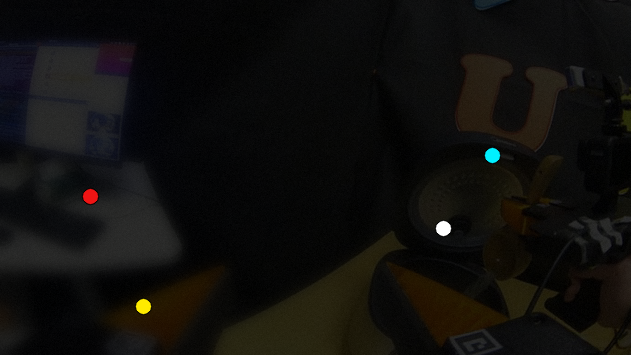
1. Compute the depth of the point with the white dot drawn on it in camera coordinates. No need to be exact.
Roughly 17 inches.
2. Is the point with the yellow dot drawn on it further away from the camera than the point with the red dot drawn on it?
No
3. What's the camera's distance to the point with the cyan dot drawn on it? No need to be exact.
Roughly 13 inches from the viewpoint.
